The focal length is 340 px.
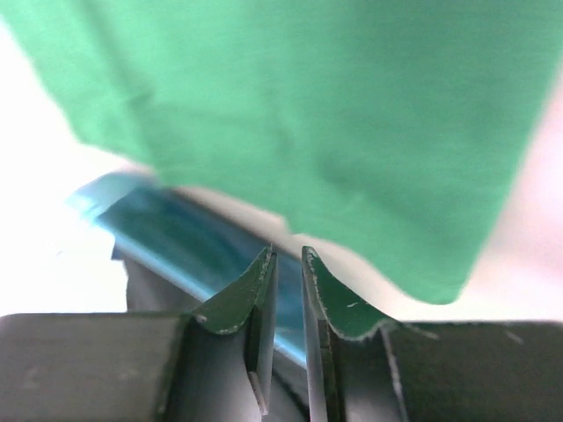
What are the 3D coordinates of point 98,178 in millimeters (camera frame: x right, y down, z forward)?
(-182, -32, 331)

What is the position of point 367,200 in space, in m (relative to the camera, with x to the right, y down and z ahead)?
(0.044, -0.006, 0.184)

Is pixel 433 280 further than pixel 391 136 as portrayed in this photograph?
Yes

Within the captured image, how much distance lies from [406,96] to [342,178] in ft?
0.199

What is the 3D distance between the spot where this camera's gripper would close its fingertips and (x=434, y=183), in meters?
0.072

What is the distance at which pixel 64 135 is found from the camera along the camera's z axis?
0.387 metres

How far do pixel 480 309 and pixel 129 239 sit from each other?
24.2 cm

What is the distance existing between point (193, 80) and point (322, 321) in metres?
0.171

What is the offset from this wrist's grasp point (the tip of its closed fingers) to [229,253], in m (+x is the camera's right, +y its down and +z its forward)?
(-0.046, 0.014, 0.123)

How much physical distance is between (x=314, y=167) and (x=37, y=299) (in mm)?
508

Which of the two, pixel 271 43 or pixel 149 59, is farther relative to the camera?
pixel 149 59

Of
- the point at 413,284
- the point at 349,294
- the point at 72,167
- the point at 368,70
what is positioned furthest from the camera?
the point at 72,167

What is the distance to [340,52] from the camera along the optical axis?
5.33 inches

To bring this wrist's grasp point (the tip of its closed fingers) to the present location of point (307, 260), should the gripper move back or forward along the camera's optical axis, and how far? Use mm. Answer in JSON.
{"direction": "back", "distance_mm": 25}

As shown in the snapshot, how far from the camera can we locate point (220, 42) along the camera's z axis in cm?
16.8

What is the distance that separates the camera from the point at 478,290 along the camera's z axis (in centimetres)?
19.3

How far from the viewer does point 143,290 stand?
0.918 ft

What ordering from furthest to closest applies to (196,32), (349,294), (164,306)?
1. (164,306)
2. (196,32)
3. (349,294)

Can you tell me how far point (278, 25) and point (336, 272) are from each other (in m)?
0.182

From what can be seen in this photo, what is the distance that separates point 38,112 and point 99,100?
170mm

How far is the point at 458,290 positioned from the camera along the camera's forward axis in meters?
0.178

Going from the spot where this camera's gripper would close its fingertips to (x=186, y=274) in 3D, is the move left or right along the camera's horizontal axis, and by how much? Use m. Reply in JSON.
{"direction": "left", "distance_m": 0.071}

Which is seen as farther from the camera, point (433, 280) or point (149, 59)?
point (149, 59)

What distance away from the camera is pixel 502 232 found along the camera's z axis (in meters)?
0.157

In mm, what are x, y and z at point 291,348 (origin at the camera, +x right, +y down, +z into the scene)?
(3, 86, 214)

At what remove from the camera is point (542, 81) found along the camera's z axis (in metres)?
0.104

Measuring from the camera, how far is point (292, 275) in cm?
27.9
